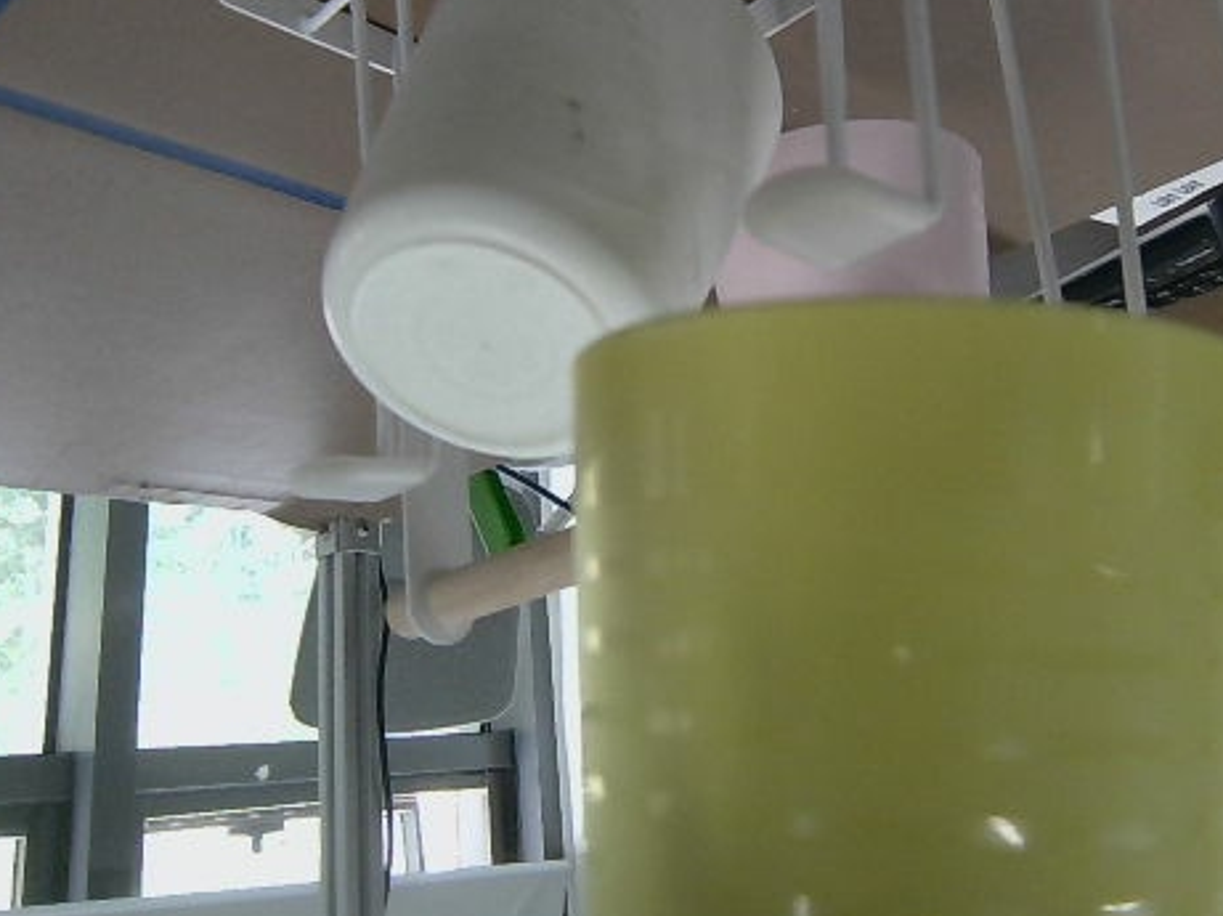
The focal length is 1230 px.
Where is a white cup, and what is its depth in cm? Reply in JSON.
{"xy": [547, 181], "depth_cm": 18.4}
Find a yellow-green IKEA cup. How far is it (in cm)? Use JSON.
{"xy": [919, 633], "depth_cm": 10.9}
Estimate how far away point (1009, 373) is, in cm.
11.0
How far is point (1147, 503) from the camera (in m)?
0.115
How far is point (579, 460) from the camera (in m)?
0.132
